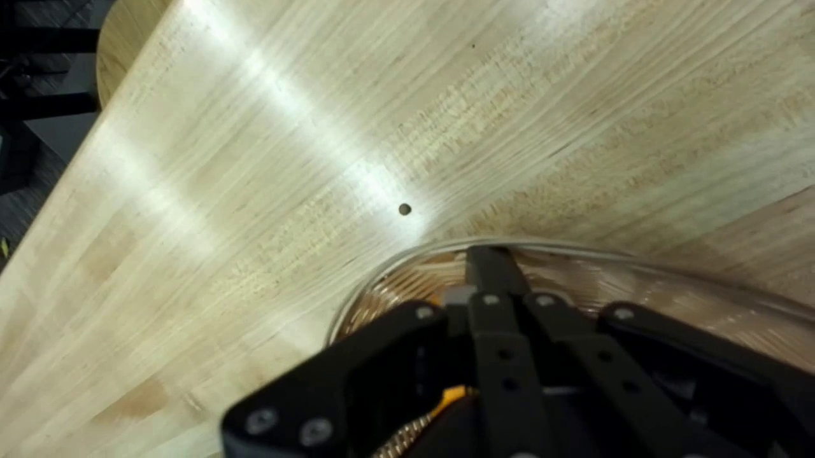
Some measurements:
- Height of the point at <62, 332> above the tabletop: 0.0 cm
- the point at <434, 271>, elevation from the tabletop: 2.0 cm
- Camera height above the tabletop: 19.9 cm
